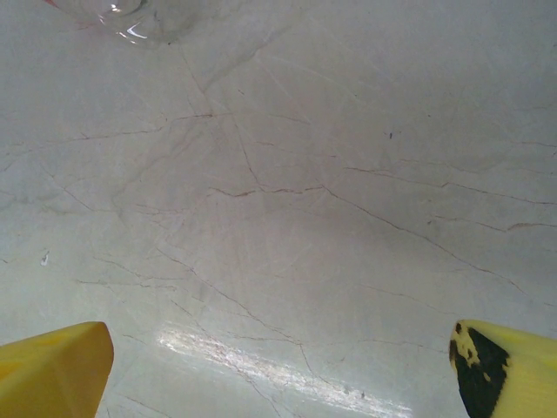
Input: What's the z-distance of the surface at (70, 196) from the camera? Measure in centimetres. Digits only.
Output: 24
Input: What distance separates the surface at (248, 403) from the camera? Measure in centimetres. Digits only.
Output: 19
Input: What's the depth of the surface at (104, 216) in this frame? Measure in centimetres. Digits only.
Output: 23
Input: Is the surface at (545, 212) farther from the camera than the surface at (142, 315), or is it the other way around?
Output: surface at (142, 315)
Input: How far does the camera sit from the surface at (496, 52)? Measure in centimetres. Digits only.
Output: 16
Input: Camera distance of the surface at (345, 324)? Measure in centimetres. Digits only.
Output: 18
Input: If you stretched a string from the surface at (104, 216) straight to the surface at (545, 212), how long would it be? Measure in centimetres. Digits only.
Output: 25
